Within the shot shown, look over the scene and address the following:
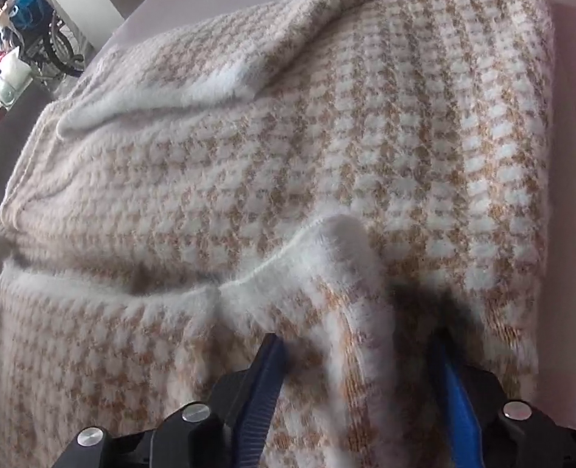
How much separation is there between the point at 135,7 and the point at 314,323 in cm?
170.3

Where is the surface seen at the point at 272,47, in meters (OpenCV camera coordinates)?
(-0.011, -0.094, 0.173)

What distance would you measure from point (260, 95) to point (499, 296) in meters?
0.141

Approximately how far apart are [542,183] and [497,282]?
0.139ft

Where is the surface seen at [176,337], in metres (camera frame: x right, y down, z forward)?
(-0.043, 0.038, 0.135)

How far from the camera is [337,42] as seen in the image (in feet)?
0.563

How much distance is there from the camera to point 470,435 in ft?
0.211

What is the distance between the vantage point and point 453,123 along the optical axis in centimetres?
13.6

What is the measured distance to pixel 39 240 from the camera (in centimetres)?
21.9

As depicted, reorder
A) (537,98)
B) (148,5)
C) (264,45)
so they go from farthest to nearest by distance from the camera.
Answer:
(148,5) > (264,45) > (537,98)

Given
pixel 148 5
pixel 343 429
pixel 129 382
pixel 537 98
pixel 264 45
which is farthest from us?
pixel 148 5

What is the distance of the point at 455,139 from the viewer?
13.2 centimetres

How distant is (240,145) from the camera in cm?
16.3

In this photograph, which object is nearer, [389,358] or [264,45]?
[389,358]

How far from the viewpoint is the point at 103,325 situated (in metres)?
0.146

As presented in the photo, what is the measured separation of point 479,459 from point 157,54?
280 millimetres

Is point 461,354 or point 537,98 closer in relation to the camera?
point 461,354

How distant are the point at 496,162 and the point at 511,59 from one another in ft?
0.186

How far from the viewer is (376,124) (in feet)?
0.471

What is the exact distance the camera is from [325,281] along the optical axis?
10.4 centimetres

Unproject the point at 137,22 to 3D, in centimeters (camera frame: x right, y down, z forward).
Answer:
(-23.3, -30.4, 45.3)

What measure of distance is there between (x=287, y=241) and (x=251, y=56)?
0.101 meters

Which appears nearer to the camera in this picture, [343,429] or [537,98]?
[343,429]
